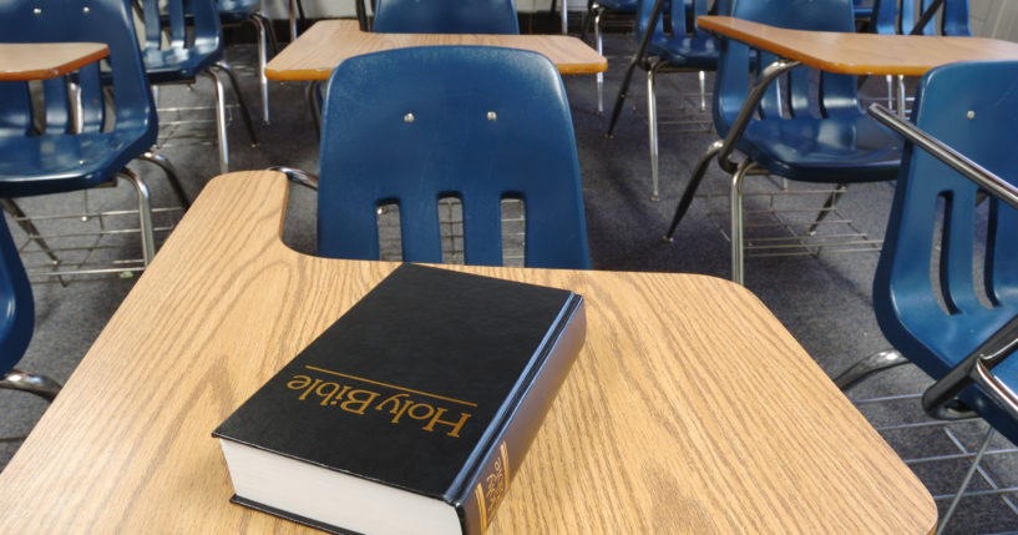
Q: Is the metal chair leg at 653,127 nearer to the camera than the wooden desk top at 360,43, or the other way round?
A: The wooden desk top
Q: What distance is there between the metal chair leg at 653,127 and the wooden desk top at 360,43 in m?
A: 0.918 metres
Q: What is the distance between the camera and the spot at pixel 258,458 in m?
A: 0.482 metres
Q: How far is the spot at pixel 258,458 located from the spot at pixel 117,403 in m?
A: 0.150 metres
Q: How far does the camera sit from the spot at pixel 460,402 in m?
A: 0.498 metres
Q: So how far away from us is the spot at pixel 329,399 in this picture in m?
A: 0.501 metres
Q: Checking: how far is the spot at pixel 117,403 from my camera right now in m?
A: 0.552 metres
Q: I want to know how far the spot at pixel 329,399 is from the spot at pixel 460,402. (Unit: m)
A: 0.090 metres
